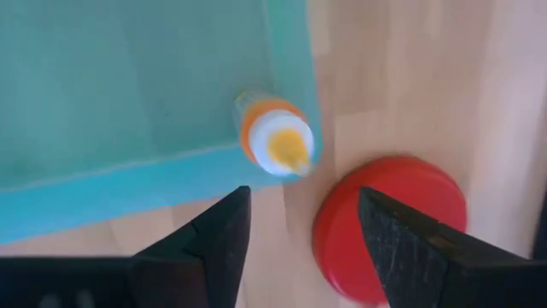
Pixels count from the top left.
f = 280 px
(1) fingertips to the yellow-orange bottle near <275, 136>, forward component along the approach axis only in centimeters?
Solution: 1.6 centimetres more.
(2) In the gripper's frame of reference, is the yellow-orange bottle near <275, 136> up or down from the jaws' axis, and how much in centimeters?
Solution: 2.1 centimetres up in the wrist view.
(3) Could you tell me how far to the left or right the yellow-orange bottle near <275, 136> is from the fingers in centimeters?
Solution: Just about 0.9 centimetres left.
